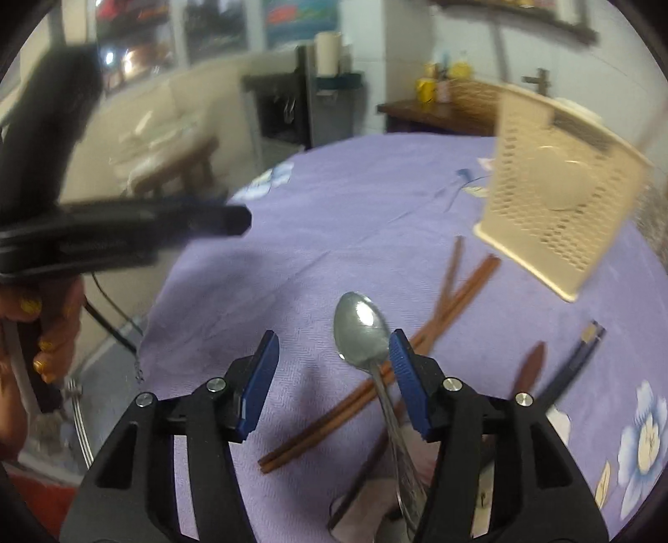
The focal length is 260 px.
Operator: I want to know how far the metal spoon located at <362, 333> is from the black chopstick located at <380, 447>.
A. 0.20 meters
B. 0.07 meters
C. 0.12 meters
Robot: B
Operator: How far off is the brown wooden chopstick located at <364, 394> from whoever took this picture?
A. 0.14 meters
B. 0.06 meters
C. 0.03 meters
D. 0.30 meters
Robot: A
